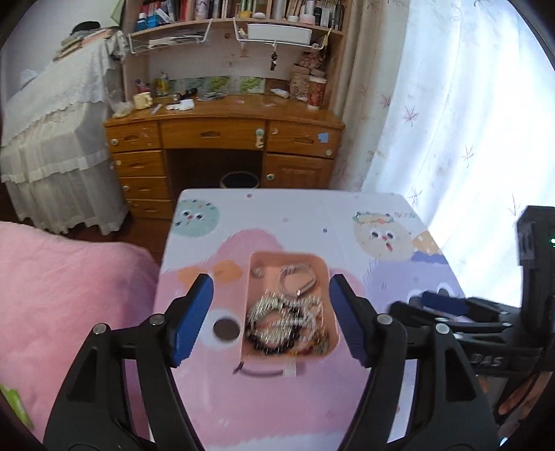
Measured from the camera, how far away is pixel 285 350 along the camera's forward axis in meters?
0.261

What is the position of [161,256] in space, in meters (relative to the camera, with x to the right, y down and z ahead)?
(-0.622, 0.218, 1.071)

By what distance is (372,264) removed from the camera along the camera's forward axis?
1.340 ft

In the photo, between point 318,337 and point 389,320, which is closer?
point 389,320

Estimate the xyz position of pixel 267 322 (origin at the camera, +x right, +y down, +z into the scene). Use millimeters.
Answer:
(-7, 161, 301)

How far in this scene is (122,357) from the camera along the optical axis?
61 millimetres

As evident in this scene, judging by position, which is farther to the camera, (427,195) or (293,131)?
(293,131)

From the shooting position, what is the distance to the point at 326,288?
0.328 metres

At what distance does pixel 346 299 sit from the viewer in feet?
0.314

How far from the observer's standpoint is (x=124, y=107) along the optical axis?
0.800 m

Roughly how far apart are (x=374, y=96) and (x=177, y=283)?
0.826 metres

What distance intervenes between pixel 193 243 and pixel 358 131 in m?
0.748

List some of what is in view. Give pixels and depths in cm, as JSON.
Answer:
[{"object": "shallow pink tray", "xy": [331, 349], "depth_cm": 24.4}, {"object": "small table", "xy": [277, 398], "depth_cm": 21.7}]

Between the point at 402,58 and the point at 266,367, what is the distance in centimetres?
80.9

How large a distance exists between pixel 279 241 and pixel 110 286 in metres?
0.477

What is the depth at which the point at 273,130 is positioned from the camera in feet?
2.939

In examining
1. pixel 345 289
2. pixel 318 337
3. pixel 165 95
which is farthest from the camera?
pixel 165 95

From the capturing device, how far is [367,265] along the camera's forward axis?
1.325ft
